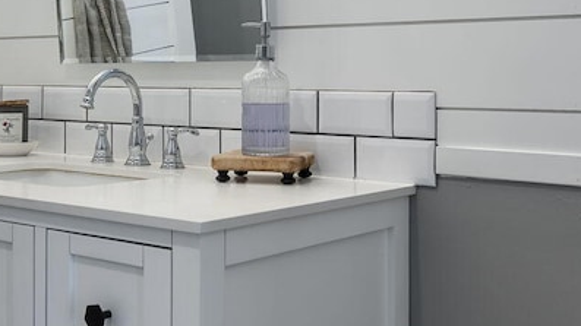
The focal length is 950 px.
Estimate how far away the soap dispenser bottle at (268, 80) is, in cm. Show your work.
Opposite edges: (266, 22), (265, 156)
True span ≈ 23.5 cm
Span in the image = √((266 - 265)² + (156 - 22)²) = 134 px
Distance from the camera = focal length × true span / span in the image = 950 × 23.5 / 134 = 166.6 cm
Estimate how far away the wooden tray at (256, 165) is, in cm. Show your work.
Opposite edges: (211, 166), (313, 169)
True span ≈ 17.3 cm
Span in the image = √((313 - 211)² + (169 - 166)²) = 102 px
Distance from the camera = focal length × true span / span in the image = 950 × 17.3 / 102 = 161.1 cm
